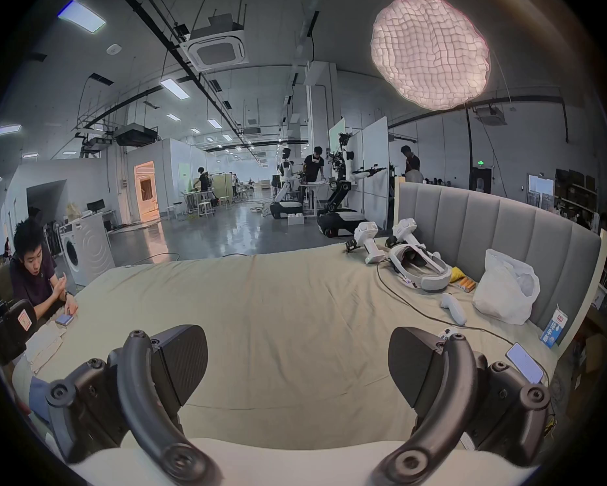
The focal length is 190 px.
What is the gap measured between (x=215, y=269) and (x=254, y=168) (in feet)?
21.131

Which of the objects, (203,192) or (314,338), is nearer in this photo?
(314,338)

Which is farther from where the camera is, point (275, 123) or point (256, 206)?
point (275, 123)

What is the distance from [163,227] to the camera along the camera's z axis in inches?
163.83

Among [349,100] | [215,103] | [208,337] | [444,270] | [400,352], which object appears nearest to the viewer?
[400,352]

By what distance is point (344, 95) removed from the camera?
5.343 metres

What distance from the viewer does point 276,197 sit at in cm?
395.8

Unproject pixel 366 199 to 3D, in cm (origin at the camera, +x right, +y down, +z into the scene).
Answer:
(118.0, -80.5, 325.4)

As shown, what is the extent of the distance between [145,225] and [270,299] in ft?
20.469

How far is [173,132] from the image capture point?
508.2cm

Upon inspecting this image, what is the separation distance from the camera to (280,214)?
12.981 feet

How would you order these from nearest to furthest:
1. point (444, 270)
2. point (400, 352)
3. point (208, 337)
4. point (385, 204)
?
point (400, 352) → point (208, 337) → point (444, 270) → point (385, 204)

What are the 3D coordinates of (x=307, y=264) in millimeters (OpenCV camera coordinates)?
(17, 98, 844)

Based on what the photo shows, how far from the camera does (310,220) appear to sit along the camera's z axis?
376.1 centimetres

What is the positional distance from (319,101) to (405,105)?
12.266 feet

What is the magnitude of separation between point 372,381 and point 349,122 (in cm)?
749.2

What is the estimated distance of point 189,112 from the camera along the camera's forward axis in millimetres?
4792

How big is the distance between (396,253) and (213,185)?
21.765 ft

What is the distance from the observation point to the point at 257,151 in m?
6.202

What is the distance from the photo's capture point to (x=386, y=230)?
2.683 metres

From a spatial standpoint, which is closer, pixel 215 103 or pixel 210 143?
pixel 215 103

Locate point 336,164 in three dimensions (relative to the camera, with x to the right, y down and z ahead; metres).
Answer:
(0.487, -1.161, 2.553)

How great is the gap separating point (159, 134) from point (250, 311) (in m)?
7.885
